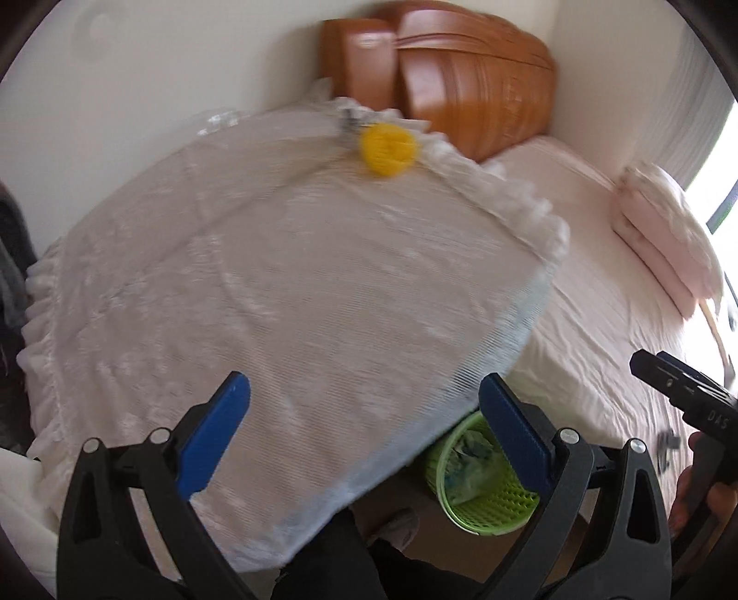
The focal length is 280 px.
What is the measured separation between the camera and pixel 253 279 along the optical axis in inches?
10.21

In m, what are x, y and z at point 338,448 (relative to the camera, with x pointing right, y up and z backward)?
(-0.019, -0.109, -0.188)

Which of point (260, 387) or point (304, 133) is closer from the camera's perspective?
point (260, 387)

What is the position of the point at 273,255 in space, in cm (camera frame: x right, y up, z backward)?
(-9.1, 4.6, -27.5)

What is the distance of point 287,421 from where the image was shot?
0.644 feet

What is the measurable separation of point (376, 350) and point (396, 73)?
604 mm

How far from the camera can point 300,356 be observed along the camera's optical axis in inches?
8.82

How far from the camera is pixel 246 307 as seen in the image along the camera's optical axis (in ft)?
0.799

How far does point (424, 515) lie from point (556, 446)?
3.370ft

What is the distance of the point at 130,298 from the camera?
239mm

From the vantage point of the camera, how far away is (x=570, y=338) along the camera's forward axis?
586 mm

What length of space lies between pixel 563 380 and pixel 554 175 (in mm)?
947

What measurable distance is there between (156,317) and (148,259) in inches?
3.54

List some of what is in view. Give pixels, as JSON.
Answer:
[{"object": "white lace cloth", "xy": [277, 300]}]

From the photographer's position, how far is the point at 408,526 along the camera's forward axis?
2.413 ft

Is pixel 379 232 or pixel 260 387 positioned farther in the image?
pixel 379 232

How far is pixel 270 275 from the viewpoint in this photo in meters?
0.262

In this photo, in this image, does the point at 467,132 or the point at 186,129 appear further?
the point at 467,132
